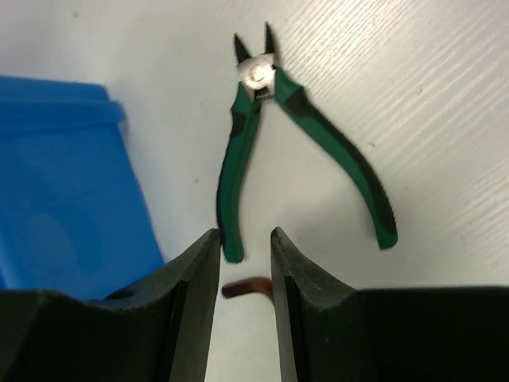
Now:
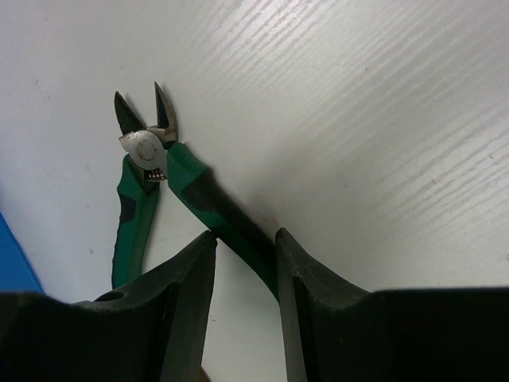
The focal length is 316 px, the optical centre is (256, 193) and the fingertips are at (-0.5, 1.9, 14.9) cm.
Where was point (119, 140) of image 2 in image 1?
[235, 68]
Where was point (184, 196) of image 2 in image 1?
[287, 105]
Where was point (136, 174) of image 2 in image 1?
[247, 94]
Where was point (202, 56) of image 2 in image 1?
out of view
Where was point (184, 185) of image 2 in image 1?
[286, 97]
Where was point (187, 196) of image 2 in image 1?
[289, 105]
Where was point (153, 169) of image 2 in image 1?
[262, 87]
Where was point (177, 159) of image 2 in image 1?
[281, 77]
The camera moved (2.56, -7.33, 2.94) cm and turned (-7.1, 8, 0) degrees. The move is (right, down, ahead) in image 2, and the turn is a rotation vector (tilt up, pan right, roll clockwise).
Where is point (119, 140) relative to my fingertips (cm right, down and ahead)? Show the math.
Match in image 1: (235, 68)
Lens distortion: small
With the camera's turn undone = (235, 68) rotated by (7.1, -8, 0) degrees = (187, 17)
Disparity in y = 17 - 140 = -123 px
Pixels from centre = 17 - 193 = -176 px
Depth = (focal length × move down - pixels from centre × move ahead) / disparity = (316 × (-7.33) - (-176) × 2.94) / (-123) = (-2316.28 - (-517.44)) / (-123) = -1798.84 / (-123) = 14.6 cm
Right of the camera = (x - centre x) × depth / focal length = (119 - 256) × 14.6 / 316 = -6.3 cm
Down from the camera = (y - centre y) × depth / focal length = (140 - 193) × 14.6 / 316 = -2.4 cm
Offset = (right, down, depth) - fingertips = (-6.3, -2.4, 14.6) - (-0.5, 1.9, 14.9) = (-5.8, -4.3, -0.3) cm
Is that point where the fingertips would close? no
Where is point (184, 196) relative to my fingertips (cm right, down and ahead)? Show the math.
Match in image 1: (287, 105)
Lens distortion: small
With the camera's turn undone = (287, 105) rotated by (7.1, -8, 0) degrees = (243, 61)
Disparity in y = 61 - 196 = -135 px
Pixels from centre = 61 - 193 = -132 px
Depth = (focal length × move down - pixels from centre × move ahead) / disparity = (316 × (-7.33) - (-132) × 2.94) / (-135) = (-2316.28 - (-388.08)) / (-135) = -1928.2 / (-135) = 14.3 cm
Right of the camera = (x - centre x) × depth / focal length = (184 - 256) × 14.3 / 316 = -3.3 cm
Down from the camera = (y - centre y) × depth / focal length = (196 - 193) × 14.3 / 316 = 0.1 cm
Offset = (right, down, depth) - fingertips = (-3.3, 0.1, 14.3) - (-0.5, 1.9, 14.9) = (-2.8, -1.8, -0.6) cm
Is that point where the fingertips would close? maybe
